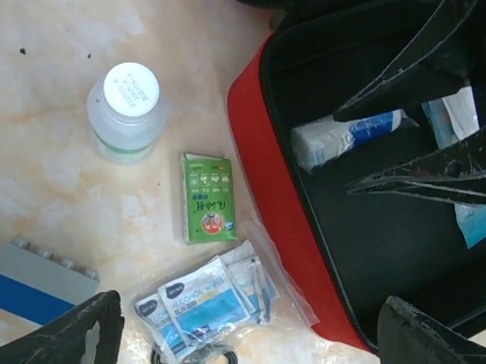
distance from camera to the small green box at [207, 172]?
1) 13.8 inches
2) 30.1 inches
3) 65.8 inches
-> 1
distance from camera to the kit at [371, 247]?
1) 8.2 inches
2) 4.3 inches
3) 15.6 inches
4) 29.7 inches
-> 3
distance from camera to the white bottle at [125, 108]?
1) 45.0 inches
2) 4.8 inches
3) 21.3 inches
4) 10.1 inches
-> 4
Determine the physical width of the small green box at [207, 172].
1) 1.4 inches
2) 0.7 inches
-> 1
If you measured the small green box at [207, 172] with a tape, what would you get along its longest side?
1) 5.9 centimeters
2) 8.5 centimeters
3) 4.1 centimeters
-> 1
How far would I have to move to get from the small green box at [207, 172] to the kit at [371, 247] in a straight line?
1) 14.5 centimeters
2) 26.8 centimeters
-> 1
